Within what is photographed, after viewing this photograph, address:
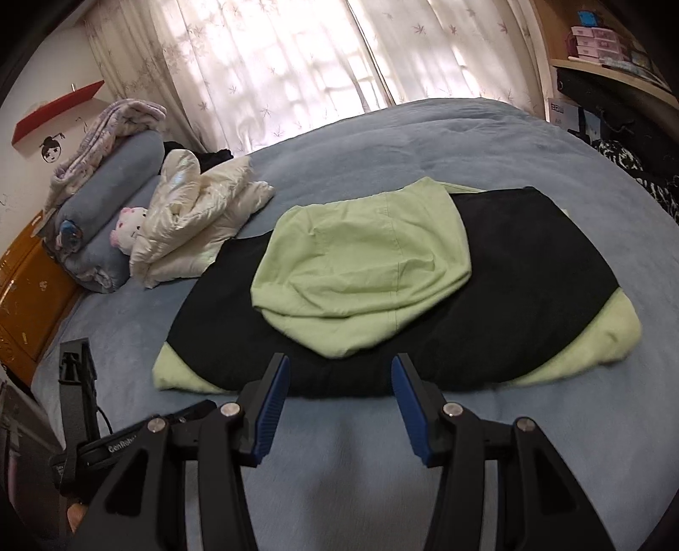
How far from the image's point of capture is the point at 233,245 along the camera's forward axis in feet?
1.429

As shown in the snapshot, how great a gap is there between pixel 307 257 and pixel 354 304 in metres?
0.109

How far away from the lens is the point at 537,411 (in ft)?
0.445

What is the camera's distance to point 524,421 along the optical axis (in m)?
0.063

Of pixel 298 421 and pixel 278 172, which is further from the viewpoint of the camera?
pixel 278 172

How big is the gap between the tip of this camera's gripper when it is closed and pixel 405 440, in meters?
0.090

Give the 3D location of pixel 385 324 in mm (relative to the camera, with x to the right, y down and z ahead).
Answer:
(39, 29, 224)

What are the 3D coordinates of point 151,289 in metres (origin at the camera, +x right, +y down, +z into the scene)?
(-0.455, -0.003, 0.504)

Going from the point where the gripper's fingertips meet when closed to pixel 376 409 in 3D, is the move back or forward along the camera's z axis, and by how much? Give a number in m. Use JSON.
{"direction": "forward", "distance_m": 0.056}

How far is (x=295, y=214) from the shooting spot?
0.359 metres

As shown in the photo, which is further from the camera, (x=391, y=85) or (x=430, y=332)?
(x=391, y=85)

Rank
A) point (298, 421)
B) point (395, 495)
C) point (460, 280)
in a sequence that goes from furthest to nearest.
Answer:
1. point (460, 280)
2. point (298, 421)
3. point (395, 495)

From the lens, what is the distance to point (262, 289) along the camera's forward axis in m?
0.309

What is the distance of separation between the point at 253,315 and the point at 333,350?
125 millimetres

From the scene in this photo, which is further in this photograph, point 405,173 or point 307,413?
point 405,173

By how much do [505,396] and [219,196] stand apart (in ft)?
1.824

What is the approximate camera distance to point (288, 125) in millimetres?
1129

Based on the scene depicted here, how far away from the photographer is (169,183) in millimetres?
437

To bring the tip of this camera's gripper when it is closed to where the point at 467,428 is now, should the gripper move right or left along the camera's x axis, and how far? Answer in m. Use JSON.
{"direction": "right", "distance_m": 0.037}

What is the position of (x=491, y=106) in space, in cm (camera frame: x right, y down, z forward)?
(56.6, -69.4, 66.8)

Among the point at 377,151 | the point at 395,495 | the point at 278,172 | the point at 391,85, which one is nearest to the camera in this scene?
the point at 395,495

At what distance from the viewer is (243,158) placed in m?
0.523

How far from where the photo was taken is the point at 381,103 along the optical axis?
39.59 inches

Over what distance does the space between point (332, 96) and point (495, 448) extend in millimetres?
1396

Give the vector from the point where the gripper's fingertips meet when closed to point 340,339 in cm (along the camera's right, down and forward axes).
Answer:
(-0.1, 0.7, 9.7)

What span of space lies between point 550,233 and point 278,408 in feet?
1.054

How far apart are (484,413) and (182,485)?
0.611 ft
